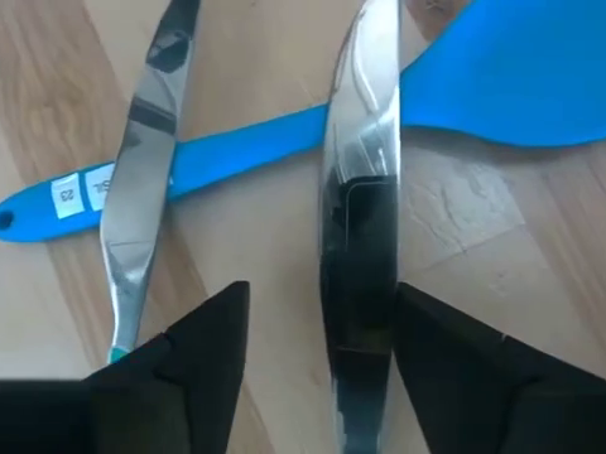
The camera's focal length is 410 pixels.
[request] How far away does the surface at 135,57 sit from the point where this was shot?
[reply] 12.6cm.
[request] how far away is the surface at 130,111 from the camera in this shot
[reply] 11.0cm.
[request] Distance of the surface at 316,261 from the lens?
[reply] 11.4cm.
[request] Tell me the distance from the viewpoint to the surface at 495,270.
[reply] 10.7cm.
